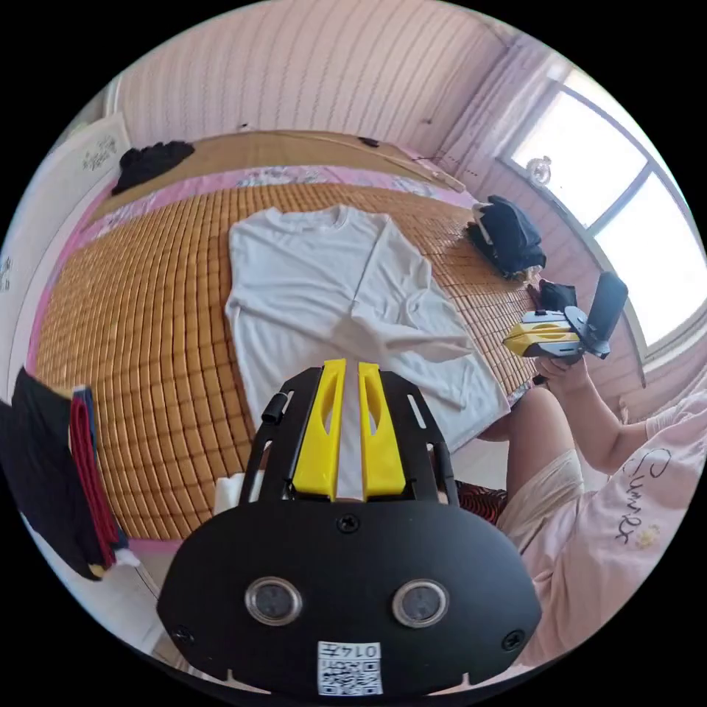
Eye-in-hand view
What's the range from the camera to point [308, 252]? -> 36.2 cm.
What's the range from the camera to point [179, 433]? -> 20.4 cm.
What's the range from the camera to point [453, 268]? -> 48.6 cm.
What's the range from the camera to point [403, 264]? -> 42.6 cm.
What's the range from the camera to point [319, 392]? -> 9.6 cm.
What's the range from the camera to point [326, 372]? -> 11.0 cm.
